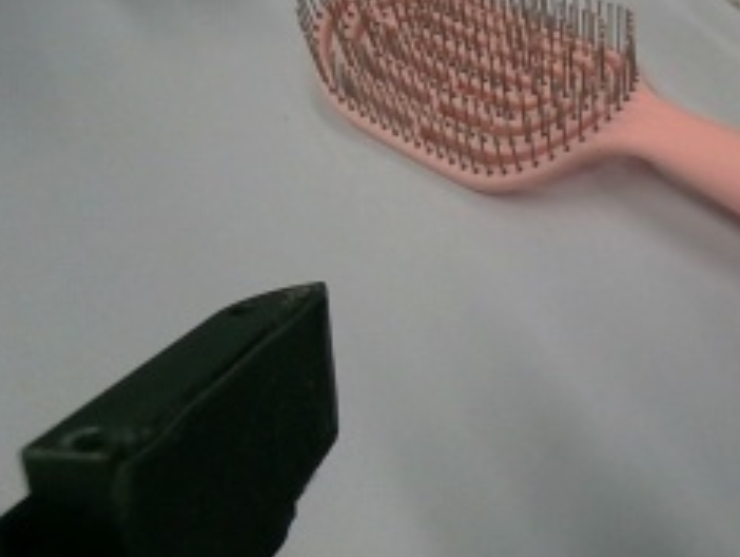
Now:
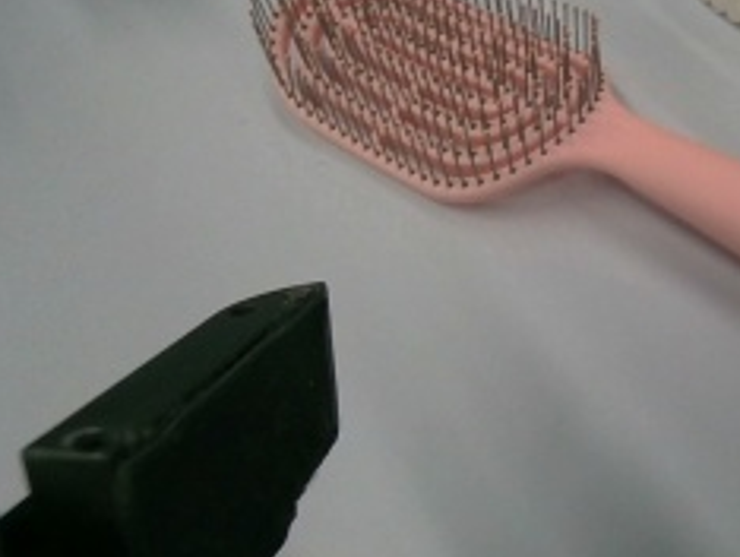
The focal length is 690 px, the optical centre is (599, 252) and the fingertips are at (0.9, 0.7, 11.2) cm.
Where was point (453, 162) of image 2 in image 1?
[493, 152]
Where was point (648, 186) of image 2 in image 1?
[687, 170]
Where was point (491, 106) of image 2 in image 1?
[528, 98]
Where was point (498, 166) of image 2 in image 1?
[536, 153]
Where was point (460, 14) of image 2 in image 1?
[496, 12]
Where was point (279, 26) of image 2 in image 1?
[322, 26]
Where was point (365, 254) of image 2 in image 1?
[398, 245]
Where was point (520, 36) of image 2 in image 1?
[555, 33]
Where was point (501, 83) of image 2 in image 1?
[538, 77]
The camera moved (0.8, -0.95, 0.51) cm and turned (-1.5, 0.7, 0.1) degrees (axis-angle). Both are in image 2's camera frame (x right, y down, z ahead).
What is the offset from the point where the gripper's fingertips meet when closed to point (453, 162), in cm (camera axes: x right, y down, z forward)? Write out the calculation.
Same point in image 1: (493, 152)
Lens distortion: small
Corrected for the turn = (493, 152) rotated by (1.5, -0.7, -0.1) degrees = (484, 133)
Disparity in x = 484 - 453 = 31 px
Pixels from centre = 484 - 599 = -115 px
Depth = (focal length × move right - pixels from centre × move ahead) / disparity = (690 × 0.8 - (-115) × 0.51) / 31 = (552 - (-58.65)) / 31 = 610.65 / 31 = 19.7 cm
Right of the camera = (x - centre x) × depth / focal length = (453 - 599) × 19.7 / 690 = -4.2 cm
Down from the camera = (y - centre y) × depth / focal length = (162 - 252) × 19.7 / 690 = -2.6 cm
Offset = (right, down, depth) - fingertips = (-4.2, -2.6, 19.7) - (0.9, 0.7, 11.2) = (-5.1, -3.3, 8.5) cm
Between the fingers? no
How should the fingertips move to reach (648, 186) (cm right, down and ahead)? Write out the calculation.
Same point in image 1: (687, 170)
Lens distortion: small
Corrected for the turn = (687, 170) rotated by (1.5, -0.7, -0.1) degrees = (679, 152)
Disparity in y = 152 - 186 = -34 px
Pixels from centre = 152 - 252 = -100 px
Depth = (focal length × move down - pixels from centre × move ahead) / disparity = (690 × (-0.95) - (-100) × 0.51) / (-34) = (-655.5 - (-51)) / (-34) = -604.5 / (-34) = 17.8 cm
Right of the camera = (x - centre x) × depth / focal length = (648 - 599) × 17.8 / 690 = 1.3 cm
Down from the camera = (y - centre y) × depth / focal length = (186 - 252) × 17.8 / 690 = -1.7 cm
Offset = (right, down, depth) - fingertips = (1.3, -1.7, 17.8) - (0.9, 0.7, 11.2) = (0.4, -2.4, 6.6) cm
Between the fingers? no
